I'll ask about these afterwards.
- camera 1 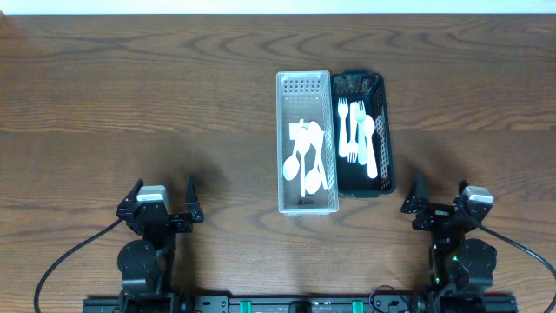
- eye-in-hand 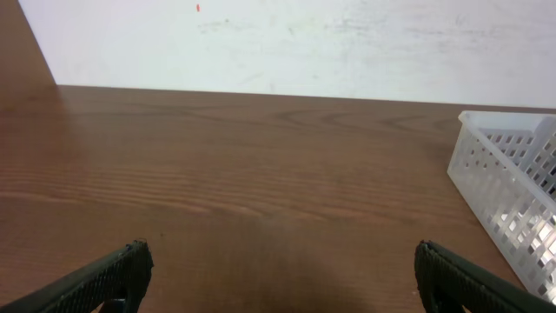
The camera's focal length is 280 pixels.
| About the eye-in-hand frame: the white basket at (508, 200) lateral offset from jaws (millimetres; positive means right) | 225 |
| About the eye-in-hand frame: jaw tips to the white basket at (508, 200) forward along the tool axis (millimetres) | 157 |
